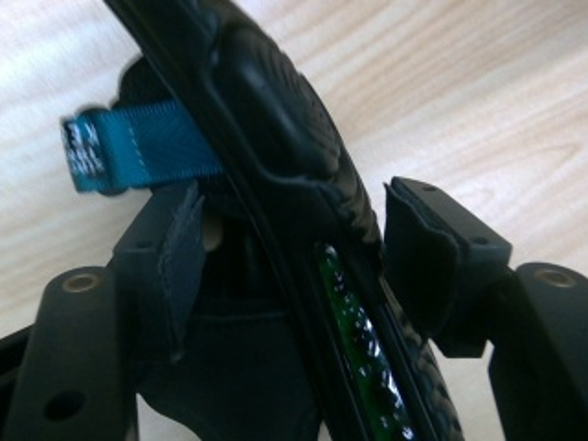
point (x=474, y=315) z distance from camera ... 3.3 in.
point (x=155, y=337) distance from viewpoint ... 3.0 in.
depth at point (x=528, y=180) ... 7.3 in.
depth of point (x=517, y=157) ... 7.3 in.
point (x=531, y=192) distance from lens ... 7.3 in.
